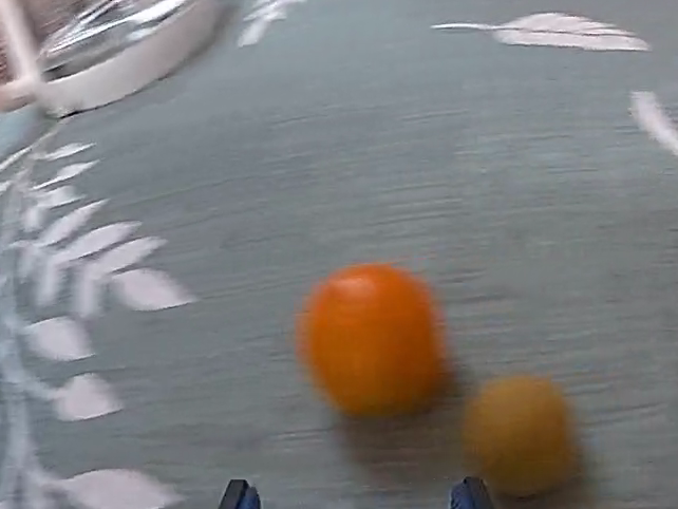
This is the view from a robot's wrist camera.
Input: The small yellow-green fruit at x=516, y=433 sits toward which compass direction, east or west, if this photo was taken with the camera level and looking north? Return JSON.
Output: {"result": "east"}
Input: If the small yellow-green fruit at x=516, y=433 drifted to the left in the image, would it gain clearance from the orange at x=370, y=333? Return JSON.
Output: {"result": "no"}
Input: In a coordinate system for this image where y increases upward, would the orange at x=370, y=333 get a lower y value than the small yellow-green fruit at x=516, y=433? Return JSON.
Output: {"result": "no"}
